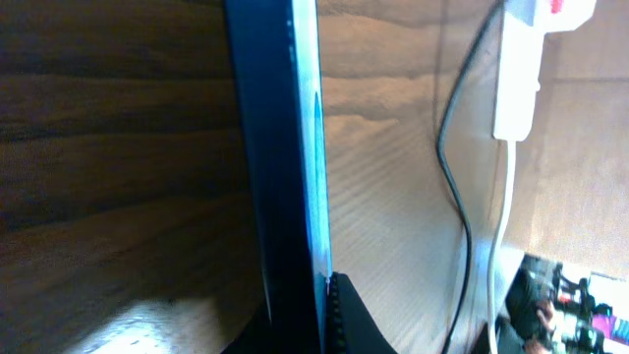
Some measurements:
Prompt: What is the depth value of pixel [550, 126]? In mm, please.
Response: Close to 672 mm.

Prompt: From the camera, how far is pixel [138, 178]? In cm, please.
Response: About 7.7 cm from the camera.

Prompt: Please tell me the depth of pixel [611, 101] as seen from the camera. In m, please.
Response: Close to 0.596 m.

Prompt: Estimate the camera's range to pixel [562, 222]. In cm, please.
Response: Close to 71.7 cm.

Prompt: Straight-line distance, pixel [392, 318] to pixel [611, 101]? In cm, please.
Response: I'd say 67.4 cm.

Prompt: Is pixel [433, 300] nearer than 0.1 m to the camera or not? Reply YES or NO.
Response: NO

